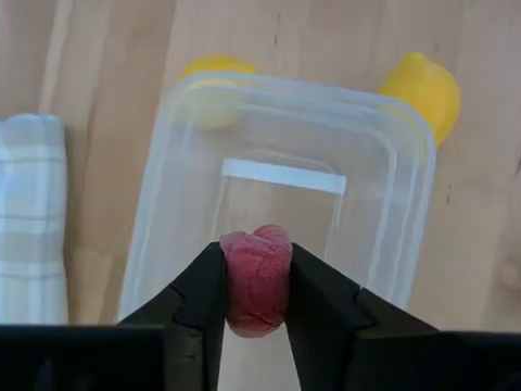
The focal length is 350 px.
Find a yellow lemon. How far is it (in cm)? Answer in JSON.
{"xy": [420, 83], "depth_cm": 18.6}
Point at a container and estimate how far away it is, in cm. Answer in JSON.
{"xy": [300, 155], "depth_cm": 22.8}
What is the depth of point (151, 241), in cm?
24.3
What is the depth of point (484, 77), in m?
0.21
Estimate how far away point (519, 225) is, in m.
0.21
